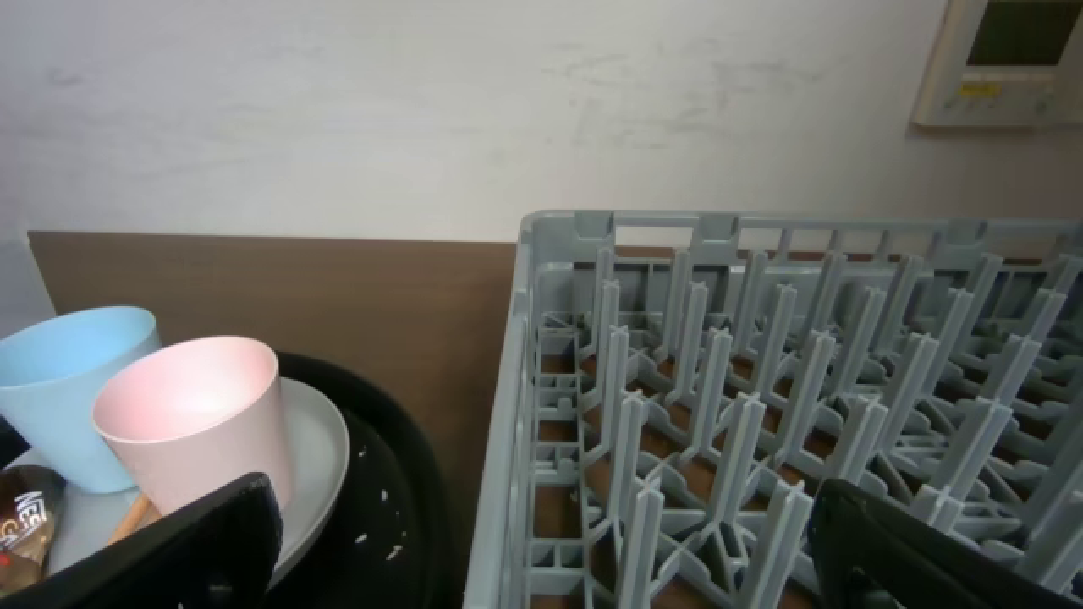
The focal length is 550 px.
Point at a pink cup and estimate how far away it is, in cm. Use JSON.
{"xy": [190, 408], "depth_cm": 28.3}
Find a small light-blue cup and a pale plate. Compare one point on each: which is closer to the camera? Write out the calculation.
Small light-blue cup: pixel (70, 352), depth ≈ 30.5 cm
Pale plate: pixel (317, 432), depth ≈ 33.9 cm
Comparison: 30.5 < 33.9
Closer to the camera: small light-blue cup
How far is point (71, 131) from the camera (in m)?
0.599
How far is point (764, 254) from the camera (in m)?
0.409
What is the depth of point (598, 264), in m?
0.414
